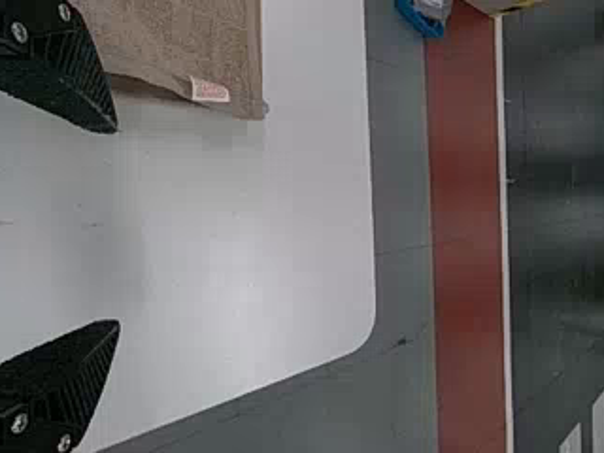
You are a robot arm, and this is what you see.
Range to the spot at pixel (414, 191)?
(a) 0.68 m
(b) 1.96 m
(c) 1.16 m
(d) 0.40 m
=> b
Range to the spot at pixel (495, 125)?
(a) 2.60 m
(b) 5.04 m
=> a
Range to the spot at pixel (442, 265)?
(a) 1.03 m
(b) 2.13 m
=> b
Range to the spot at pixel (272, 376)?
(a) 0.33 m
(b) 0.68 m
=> a
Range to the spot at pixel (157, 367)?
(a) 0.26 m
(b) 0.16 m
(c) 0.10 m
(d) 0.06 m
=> a
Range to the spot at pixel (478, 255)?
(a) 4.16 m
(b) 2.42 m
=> b
